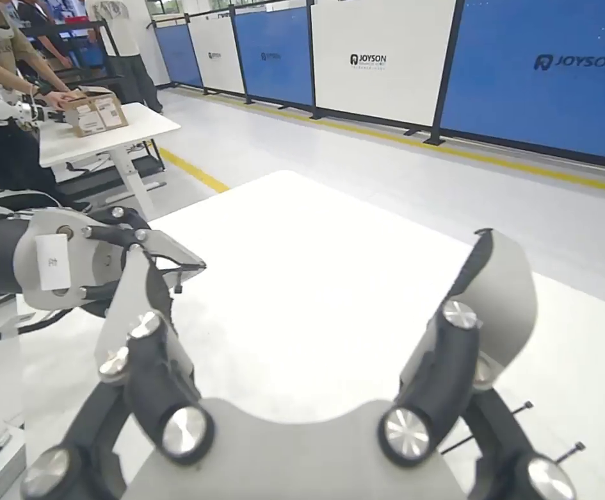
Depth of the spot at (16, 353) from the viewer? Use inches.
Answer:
Roughly 44.9 in.
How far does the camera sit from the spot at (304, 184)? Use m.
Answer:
Approximately 0.665 m.
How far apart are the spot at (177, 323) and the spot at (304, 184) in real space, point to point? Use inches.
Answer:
About 16.2 in, straight-line.
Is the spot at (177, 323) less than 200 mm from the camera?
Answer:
Nope.
